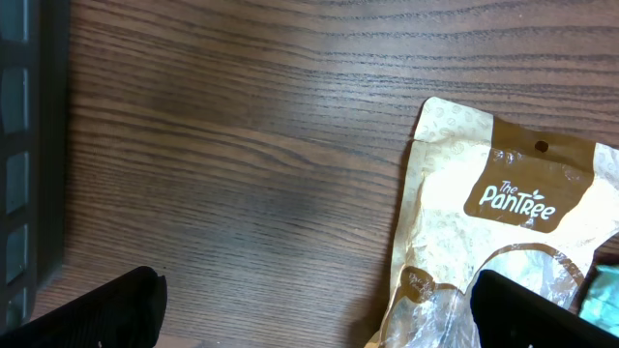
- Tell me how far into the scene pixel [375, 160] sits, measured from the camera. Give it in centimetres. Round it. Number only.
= 20
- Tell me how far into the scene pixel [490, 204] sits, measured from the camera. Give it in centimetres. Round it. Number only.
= 19
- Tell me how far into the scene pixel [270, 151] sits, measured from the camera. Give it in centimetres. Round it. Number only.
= 19
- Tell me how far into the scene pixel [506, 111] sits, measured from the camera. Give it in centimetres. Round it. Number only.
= 19
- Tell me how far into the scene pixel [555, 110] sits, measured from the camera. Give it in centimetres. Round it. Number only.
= 19
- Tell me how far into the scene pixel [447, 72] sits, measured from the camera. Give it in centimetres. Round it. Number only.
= 18
